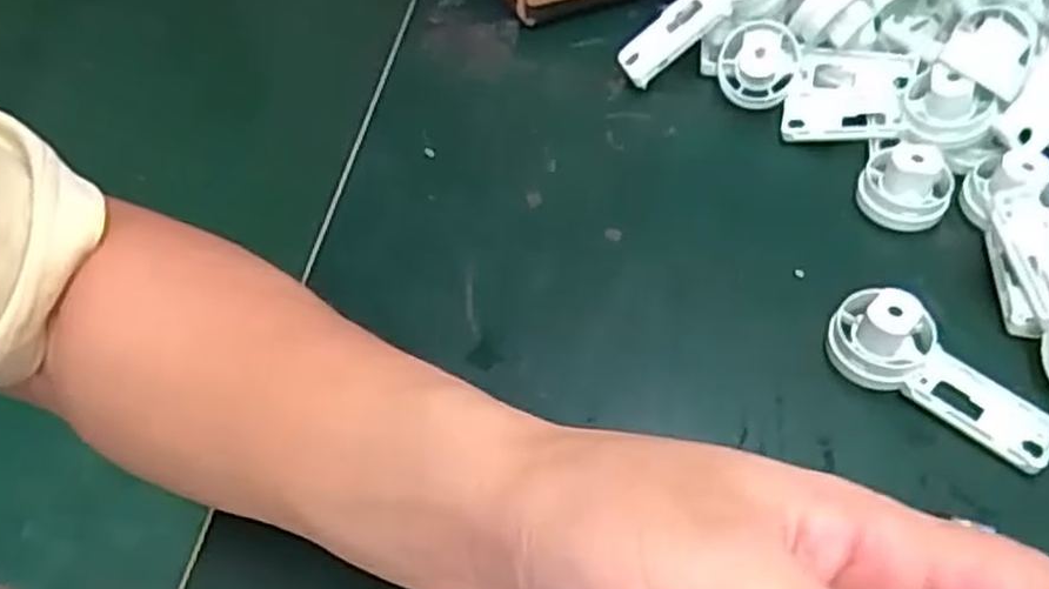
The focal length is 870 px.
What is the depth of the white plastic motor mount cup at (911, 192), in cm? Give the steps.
Edges: (855, 185), (955, 185)
Actual span ≈ 4.5 cm
Apparent span = 955 − 855 = 100 px
Depth = focal length × actual span ÷ apparent span = 870 × 4.5 ÷ 100 = 39.1 cm
